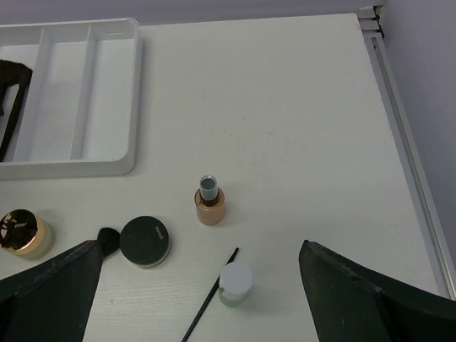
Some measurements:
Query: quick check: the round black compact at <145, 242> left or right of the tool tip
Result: Left, judging by the image.
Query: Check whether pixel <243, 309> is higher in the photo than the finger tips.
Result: No.
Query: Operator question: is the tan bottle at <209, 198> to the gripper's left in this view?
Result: no
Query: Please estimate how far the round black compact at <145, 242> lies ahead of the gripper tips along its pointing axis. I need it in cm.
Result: Approx. 15.1 centimetres.
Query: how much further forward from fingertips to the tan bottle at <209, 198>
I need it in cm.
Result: 16.8 centimetres more.
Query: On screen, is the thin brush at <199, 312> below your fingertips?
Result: Yes.
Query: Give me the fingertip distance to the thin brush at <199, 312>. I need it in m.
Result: Roughly 0.275 metres.
